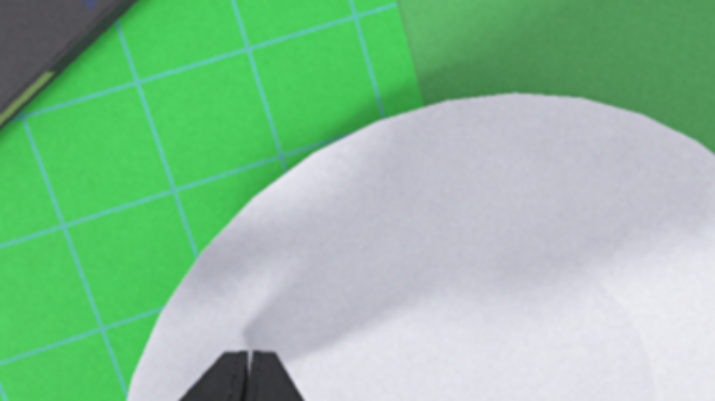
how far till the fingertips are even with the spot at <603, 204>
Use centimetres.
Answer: 1.8 cm
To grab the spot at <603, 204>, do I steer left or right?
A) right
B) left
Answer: A) right
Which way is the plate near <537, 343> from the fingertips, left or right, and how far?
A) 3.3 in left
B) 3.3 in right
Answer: B) 3.3 in right
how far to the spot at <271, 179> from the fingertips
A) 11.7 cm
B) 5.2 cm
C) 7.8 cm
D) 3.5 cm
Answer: B) 5.2 cm
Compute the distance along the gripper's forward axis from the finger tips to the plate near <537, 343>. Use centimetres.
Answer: 2.2 cm
